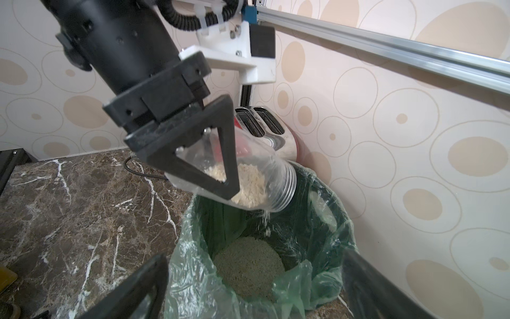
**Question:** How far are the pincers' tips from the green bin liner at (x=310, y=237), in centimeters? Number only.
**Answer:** 23.0

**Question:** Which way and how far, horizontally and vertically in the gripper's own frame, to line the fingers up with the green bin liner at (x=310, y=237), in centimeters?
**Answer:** right by 9.2, then down by 15.2

